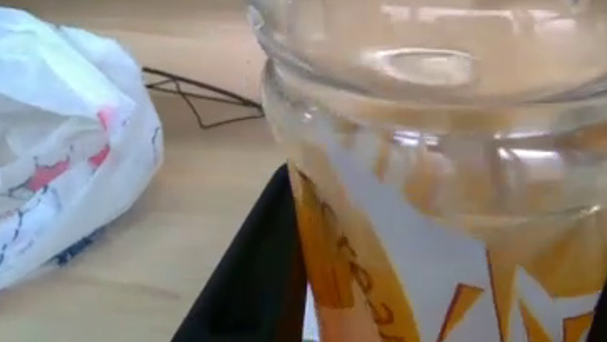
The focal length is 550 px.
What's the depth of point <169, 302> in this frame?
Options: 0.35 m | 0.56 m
0.35 m
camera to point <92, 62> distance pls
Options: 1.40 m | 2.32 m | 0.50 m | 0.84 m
0.50 m
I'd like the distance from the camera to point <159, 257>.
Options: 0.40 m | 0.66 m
0.40 m
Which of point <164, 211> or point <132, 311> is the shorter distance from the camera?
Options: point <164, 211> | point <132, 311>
point <132, 311>
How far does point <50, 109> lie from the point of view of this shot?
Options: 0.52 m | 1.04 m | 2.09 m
0.52 m
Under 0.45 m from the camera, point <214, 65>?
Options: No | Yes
No
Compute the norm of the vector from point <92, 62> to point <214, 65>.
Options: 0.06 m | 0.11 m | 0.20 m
0.20 m
